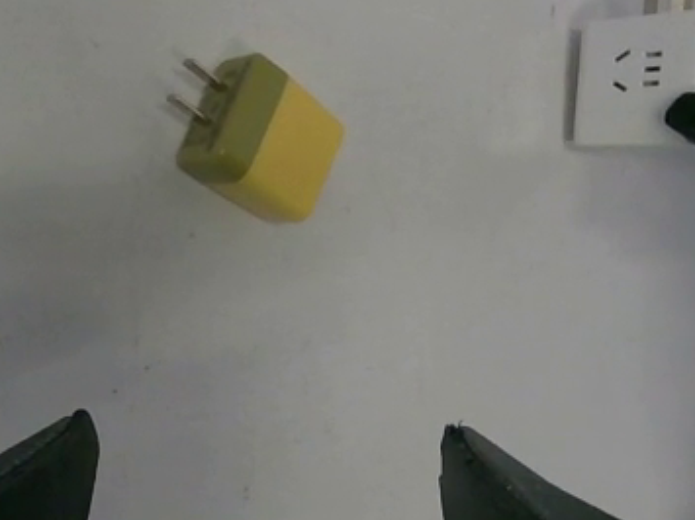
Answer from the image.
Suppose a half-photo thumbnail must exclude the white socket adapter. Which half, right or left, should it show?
Left
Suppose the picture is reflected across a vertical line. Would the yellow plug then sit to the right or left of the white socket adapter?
Right
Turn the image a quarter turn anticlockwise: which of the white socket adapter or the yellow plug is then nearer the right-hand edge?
The yellow plug
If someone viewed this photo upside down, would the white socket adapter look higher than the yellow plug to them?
No
